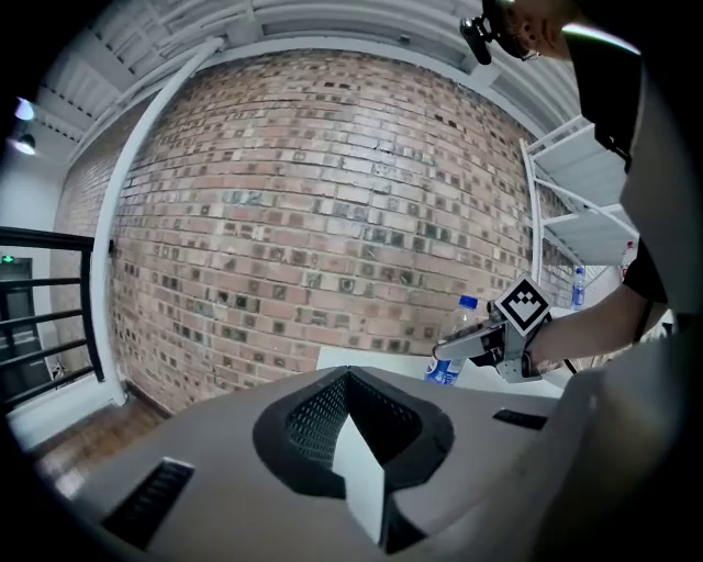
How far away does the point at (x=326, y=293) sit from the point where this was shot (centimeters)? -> 52.6 centimeters.
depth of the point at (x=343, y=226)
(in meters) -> 0.525 meters.
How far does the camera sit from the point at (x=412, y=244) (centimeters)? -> 54.4 centimeters.
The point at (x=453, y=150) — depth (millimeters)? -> 553 millimeters.
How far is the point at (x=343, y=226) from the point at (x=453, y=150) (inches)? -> 24.1 inches.
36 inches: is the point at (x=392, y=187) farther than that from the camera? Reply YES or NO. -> NO.
